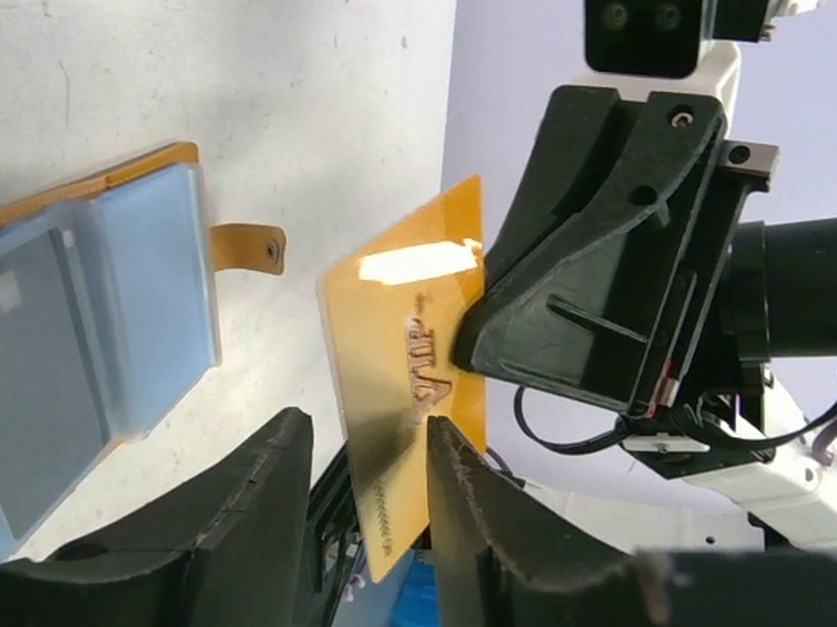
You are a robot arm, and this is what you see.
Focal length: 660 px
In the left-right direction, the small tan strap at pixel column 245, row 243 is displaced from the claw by 2.4 in left.
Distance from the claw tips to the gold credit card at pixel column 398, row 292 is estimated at 1.3 in.
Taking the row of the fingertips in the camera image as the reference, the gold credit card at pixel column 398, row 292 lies above it.
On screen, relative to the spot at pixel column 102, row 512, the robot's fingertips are higher.
